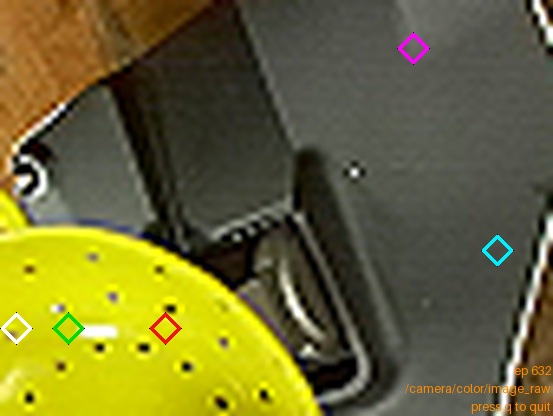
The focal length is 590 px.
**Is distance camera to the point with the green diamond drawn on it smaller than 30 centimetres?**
Yes

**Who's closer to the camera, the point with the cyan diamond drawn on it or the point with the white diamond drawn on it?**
The point with the white diamond drawn on it

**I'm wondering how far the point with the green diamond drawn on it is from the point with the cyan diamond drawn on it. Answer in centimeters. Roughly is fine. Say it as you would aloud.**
Forty-one centimetres

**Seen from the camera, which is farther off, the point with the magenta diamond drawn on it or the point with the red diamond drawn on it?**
The point with the magenta diamond drawn on it

